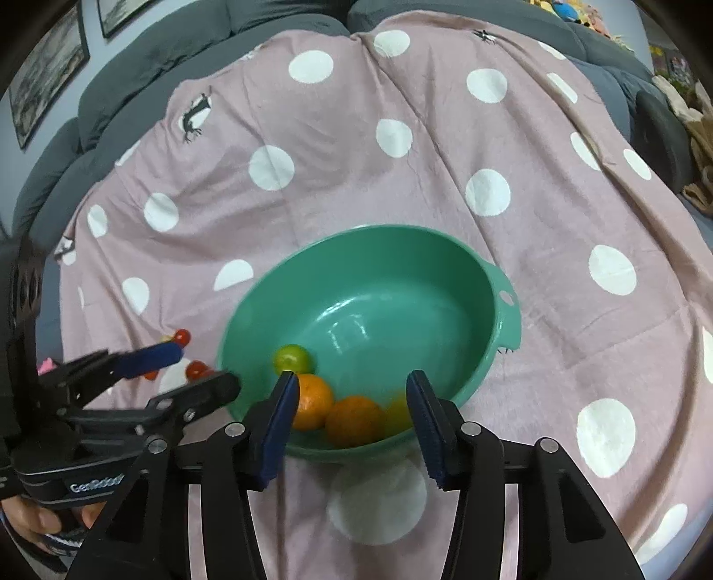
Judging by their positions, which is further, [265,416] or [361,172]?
[361,172]

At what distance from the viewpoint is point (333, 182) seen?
39.0 centimetres

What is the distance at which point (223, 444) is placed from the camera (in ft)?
0.220

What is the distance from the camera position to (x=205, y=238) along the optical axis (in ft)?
1.257

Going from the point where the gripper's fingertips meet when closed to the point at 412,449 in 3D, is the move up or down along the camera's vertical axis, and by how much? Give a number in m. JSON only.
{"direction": "down", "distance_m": 0.066}

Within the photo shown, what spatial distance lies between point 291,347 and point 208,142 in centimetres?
34.5

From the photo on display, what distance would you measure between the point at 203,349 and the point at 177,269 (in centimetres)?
17.2

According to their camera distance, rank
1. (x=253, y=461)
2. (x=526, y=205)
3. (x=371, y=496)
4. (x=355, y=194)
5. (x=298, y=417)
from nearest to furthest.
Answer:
(x=253, y=461)
(x=371, y=496)
(x=298, y=417)
(x=526, y=205)
(x=355, y=194)

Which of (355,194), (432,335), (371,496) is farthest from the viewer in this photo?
(355,194)

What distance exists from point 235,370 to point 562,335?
11.61 inches

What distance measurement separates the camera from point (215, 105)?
30.6cm

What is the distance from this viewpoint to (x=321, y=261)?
0.269 m

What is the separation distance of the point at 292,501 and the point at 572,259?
0.365 metres

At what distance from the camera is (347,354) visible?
0.257 metres

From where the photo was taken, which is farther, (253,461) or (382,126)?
(382,126)

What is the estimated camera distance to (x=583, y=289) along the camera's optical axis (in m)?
0.220

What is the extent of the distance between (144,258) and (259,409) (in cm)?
47.3

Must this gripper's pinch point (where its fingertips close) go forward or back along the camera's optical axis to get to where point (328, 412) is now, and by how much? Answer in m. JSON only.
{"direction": "forward", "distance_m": 0.057}

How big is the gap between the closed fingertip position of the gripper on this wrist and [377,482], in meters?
0.093

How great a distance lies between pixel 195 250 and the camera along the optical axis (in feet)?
1.289

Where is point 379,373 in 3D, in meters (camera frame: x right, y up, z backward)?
(0.021, -0.059, -0.232)

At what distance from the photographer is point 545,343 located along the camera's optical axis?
0.217 meters

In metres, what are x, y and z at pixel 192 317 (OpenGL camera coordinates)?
(-0.247, -0.018, -0.365)

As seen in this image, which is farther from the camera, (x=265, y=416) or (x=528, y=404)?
(x=528, y=404)

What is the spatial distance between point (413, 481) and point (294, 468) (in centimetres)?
9.0

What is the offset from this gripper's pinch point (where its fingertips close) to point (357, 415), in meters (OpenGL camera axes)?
(0.001, -0.035, -0.042)

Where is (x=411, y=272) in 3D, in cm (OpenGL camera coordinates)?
(5.5, 3.2, -26.3)
